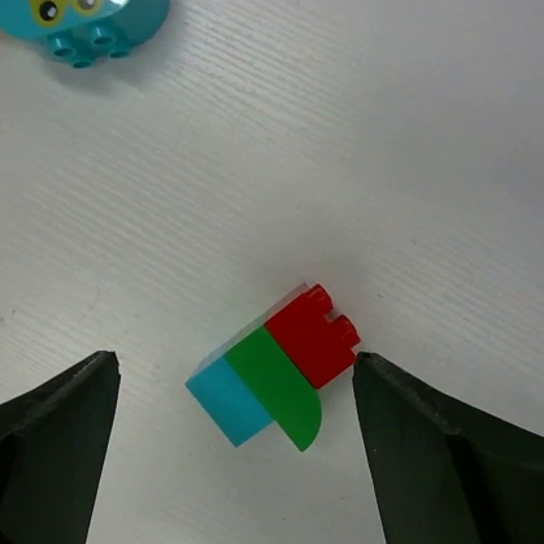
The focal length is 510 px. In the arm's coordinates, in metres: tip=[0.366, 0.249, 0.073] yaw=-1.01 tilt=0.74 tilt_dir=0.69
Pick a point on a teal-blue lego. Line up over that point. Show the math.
Teal-blue lego: pixel (216, 384)
Going straight down, the gripper lands at: (247, 335)
Gap right in the image: about -0.012 m
Gap up in the image: about -0.019 m
Image right, in the arm's axes = (cos(yaw), sin(yaw)) = (cos(-1.01), sin(-1.01)) = (0.532, -0.847)
Image up, in the arm's axes = (-sin(yaw), cos(yaw)) = (0.847, 0.532)
Move = gap right * image right + gap up * image up = -0.012 * (0.532, -0.847) + (-0.019) * (0.847, 0.532) = (-0.022, 0.000) m
Goal = tip + move = (0.366, 0.249) + (-0.022, 0.000) = (0.344, 0.249) m
Length of the move = sqrt((-0.022)^2 + 0.000^2) = 0.022 m
Lined up before moving (within 0.02 m)? 0.022 >= 0.02, so no
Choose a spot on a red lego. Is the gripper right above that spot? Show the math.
Red lego: pixel (320, 342)
Going straight down, the gripper lands at: (247, 335)
Gap right in the image: about 0.027 m
Gap up in the image: about -0.003 m
Image right, in the arm's axes = (cos(yaw), sin(yaw)) = (cos(-1.01), sin(-1.01)) = (0.532, -0.847)
Image up, in the arm's axes = (-sin(yaw), cos(yaw)) = (0.847, 0.532)
Move = gap right * image right + gap up * image up = 0.027 * (0.532, -0.847) + (-0.003) * (0.847, 0.532) = (0.012, -0.024) m
Goal = tip + move = (0.366, 0.249) + (0.012, -0.024) = (0.378, 0.225) m
Length of the move = sqrt(0.012^2 + (-0.024)^2) = 0.027 m
Lined up (within 0.02 m)? 0.027 >= 0.02, so no
